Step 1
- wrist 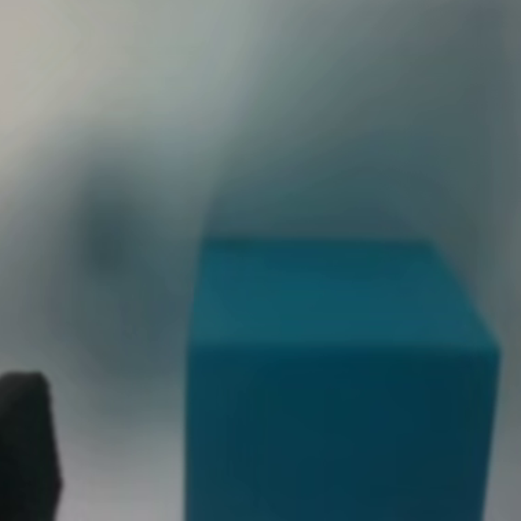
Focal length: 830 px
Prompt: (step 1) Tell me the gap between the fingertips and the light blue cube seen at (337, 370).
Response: 1.6 centimetres

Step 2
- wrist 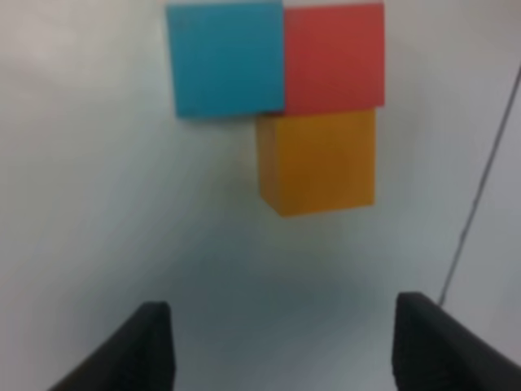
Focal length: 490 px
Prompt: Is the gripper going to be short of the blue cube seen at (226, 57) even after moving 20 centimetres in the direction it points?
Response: No

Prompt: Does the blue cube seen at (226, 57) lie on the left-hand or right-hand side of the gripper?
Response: Left

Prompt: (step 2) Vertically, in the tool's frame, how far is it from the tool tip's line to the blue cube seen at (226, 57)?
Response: 5.4 centimetres up

